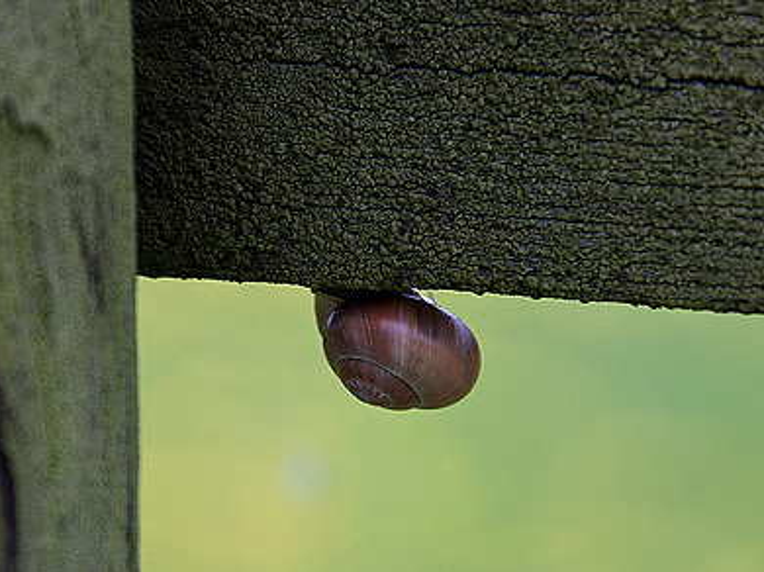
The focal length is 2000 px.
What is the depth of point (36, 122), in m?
0.22
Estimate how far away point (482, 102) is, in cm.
24.2
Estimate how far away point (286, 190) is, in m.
0.25
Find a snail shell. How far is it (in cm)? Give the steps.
Pixel: (396, 347)
Edges: (316, 312), (477, 379)
Apparent size = √((477 − 316)² + (379 − 312)²) = 174 px
True size ≈ 2.5 cm
Distance from the camera = focal length × true size ÷ apparent size = 2000 × 2.5 ÷ 174 = 28.7 cm
